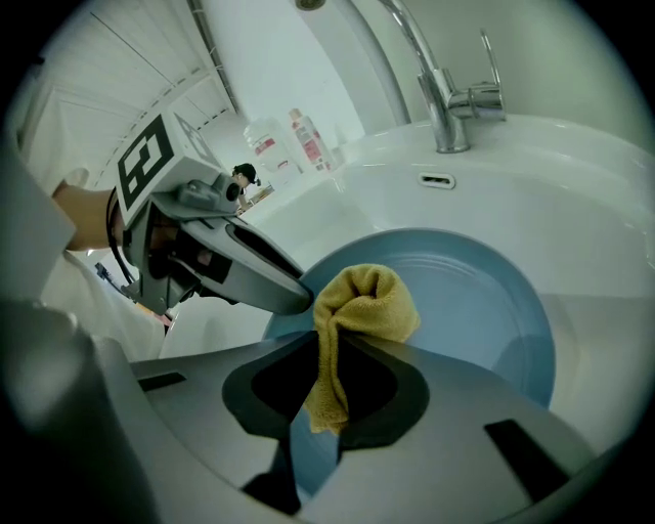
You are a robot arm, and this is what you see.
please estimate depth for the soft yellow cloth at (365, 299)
96 millimetres.
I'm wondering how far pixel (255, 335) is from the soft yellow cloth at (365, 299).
275 millimetres.
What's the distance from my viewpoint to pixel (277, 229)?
402 millimetres.
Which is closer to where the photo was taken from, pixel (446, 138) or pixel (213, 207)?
Pixel (213, 207).
